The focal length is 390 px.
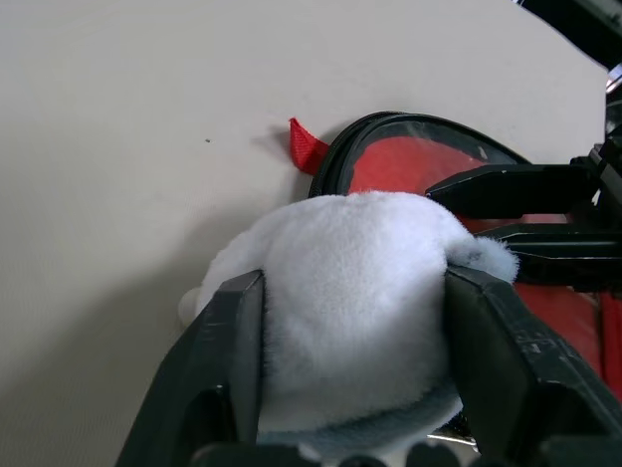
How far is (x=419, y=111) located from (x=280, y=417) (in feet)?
0.691

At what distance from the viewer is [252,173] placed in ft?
0.536

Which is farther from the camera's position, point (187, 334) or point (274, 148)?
point (274, 148)

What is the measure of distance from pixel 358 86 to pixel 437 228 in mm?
158

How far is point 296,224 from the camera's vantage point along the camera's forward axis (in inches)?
3.78

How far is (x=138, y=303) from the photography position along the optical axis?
117mm

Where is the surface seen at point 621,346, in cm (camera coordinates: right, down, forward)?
(15.0, 5.5, 18.6)

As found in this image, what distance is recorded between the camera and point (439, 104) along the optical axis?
0.843 ft

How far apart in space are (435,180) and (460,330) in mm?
137

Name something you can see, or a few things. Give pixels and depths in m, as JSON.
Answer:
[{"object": "fluffy white-and-grey ball", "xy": [351, 274], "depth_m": 0.081}]

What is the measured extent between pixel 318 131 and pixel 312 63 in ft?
0.173

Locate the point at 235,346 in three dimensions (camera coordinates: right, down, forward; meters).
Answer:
(-0.013, 0.019, 0.066)

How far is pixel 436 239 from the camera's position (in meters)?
0.092

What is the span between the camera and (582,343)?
183 mm

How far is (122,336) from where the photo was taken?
0.364 feet

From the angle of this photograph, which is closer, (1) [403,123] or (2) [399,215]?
(2) [399,215]

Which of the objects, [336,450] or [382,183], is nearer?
[336,450]

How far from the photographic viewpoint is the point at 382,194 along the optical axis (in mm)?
95
